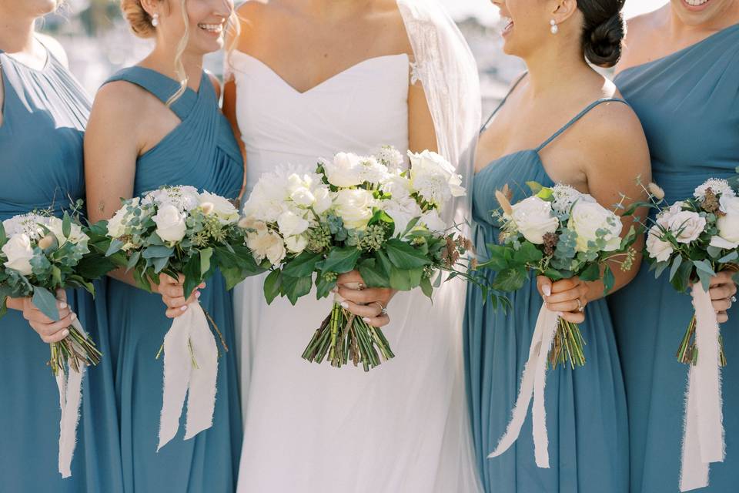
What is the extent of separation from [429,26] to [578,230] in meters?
1.42

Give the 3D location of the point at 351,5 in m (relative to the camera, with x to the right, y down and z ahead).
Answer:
(-0.09, -1.19, 3.92)

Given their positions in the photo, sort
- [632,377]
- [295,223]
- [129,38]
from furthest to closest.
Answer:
[129,38], [632,377], [295,223]

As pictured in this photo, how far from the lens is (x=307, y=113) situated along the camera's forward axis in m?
3.81

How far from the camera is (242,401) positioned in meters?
3.88

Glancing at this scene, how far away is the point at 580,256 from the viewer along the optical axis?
2.97 metres

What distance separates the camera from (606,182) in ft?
10.7

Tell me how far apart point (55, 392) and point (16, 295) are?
687 millimetres

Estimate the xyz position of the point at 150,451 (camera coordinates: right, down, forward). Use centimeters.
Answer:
(-99, 93, 361)

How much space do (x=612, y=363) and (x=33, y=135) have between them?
2754mm

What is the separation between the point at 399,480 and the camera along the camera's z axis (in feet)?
11.7

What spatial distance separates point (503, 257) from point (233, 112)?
179 centimetres

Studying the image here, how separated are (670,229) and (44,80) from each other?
9.53 feet

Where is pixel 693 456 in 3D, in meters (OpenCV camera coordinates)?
(1.28, 0.83, 3.15)

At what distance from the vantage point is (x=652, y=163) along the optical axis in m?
3.60

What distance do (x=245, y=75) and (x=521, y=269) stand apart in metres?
1.75

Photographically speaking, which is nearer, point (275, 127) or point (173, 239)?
point (173, 239)

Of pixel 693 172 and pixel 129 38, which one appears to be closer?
pixel 693 172

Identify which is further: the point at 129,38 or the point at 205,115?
the point at 129,38

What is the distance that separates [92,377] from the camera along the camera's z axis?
3.68 meters

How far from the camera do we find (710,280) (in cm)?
305

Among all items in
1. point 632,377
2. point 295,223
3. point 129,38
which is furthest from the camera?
point 129,38

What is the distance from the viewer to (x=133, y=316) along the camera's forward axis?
3.73 meters
